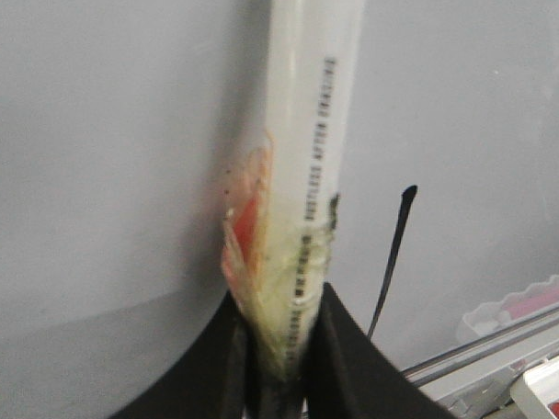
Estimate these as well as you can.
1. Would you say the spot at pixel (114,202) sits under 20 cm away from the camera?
Yep
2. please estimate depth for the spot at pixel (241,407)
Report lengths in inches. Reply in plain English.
The z-distance from the camera to the spot at pixel (241,407) is 2.7 in.
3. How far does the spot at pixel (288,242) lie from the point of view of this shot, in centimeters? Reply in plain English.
The distance from the camera to the spot at pixel (288,242) is 8.0 cm.
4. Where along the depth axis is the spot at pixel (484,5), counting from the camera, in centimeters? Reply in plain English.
Measured from the camera, the spot at pixel (484,5) is 9.8 cm away.
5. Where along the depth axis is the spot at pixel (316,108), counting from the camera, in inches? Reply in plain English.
Relative to the camera, the spot at pixel (316,108) sits at a depth of 2.9 in.
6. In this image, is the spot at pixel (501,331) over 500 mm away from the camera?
Nope
